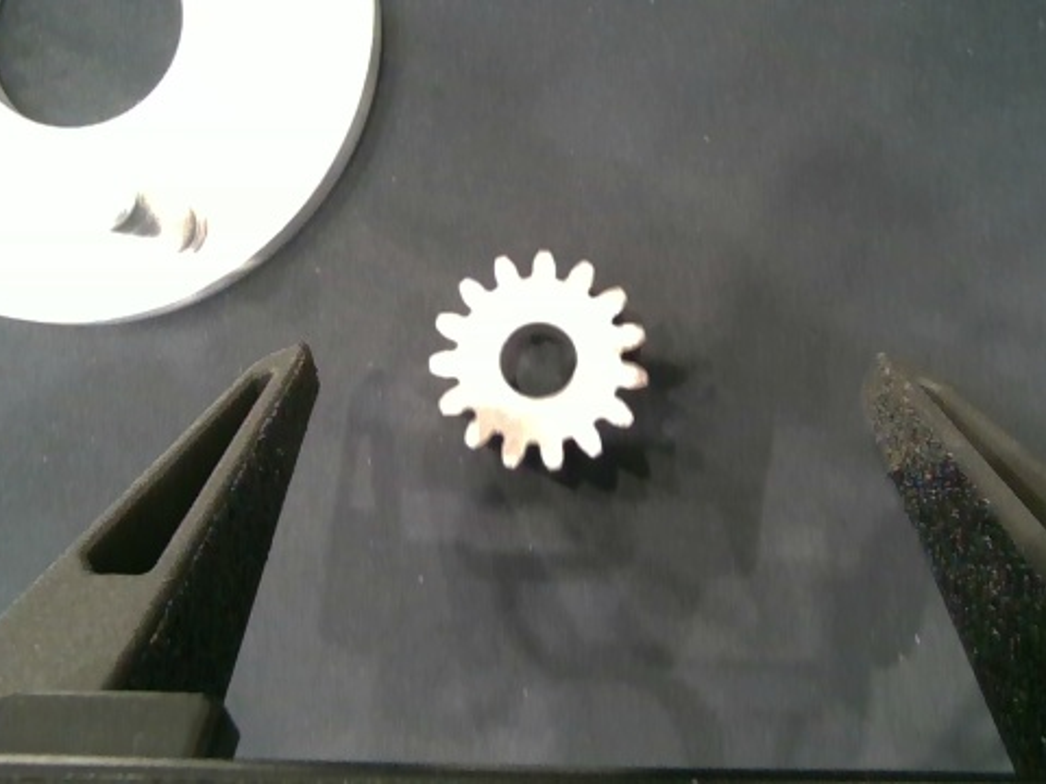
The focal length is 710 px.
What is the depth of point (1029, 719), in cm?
8.1
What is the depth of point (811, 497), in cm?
16.2
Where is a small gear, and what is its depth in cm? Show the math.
Position in the image: (539, 301)
Opposite edges: (532, 265), (542, 462)
Size in the image = sqrt((542 - 532)^2 + (462 - 265)^2) = 197 px
True size: about 3.9 cm
Distance from the camera = focal length * true size / size in the image = 710 * 3.9 / 197 = 14.1 cm
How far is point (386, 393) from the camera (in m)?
0.165
